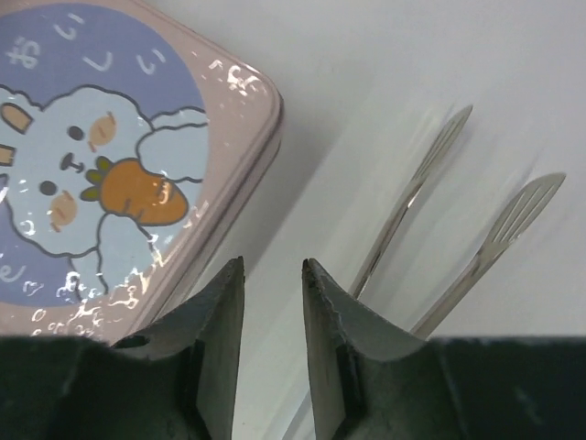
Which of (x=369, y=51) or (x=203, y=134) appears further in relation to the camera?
(x=369, y=51)

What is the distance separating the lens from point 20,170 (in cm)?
19.8

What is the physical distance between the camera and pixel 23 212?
0.640ft

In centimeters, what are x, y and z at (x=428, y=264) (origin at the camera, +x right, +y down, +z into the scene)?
(9.1, 3.0, 27.2)

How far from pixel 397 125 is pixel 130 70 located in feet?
0.58

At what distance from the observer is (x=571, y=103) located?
0.961ft

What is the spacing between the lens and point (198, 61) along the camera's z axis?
8.12 inches

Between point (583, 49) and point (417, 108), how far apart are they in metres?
0.14

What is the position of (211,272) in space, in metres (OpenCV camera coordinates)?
(-0.054, 0.035, 0.260)

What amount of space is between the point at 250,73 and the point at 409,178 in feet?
0.44

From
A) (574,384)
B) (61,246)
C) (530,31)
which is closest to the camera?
(574,384)

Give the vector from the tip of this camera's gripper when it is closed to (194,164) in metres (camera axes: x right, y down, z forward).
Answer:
(-0.042, -0.045, 0.049)

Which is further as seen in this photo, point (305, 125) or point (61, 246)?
point (305, 125)

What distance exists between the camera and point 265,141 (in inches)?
8.12

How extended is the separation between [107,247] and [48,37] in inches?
4.71

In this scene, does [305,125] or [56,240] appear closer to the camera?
[56,240]

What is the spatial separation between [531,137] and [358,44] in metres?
0.14

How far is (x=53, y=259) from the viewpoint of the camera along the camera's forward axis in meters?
0.19

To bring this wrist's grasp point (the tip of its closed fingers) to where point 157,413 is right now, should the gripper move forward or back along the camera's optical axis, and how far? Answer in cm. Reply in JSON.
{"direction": "back", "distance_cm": 9.8}

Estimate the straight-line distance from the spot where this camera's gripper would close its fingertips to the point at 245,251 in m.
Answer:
0.12

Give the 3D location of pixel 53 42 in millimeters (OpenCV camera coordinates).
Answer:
(-129, -95, 206)

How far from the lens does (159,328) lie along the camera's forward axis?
0.268ft

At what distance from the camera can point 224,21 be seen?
0.28 m

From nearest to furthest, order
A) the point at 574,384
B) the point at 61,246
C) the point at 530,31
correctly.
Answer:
1. the point at 574,384
2. the point at 61,246
3. the point at 530,31

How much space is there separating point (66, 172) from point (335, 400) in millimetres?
189

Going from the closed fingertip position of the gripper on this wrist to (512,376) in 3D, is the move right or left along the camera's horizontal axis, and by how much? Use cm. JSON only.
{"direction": "right", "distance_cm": 2.6}

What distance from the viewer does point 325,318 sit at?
3.54 inches
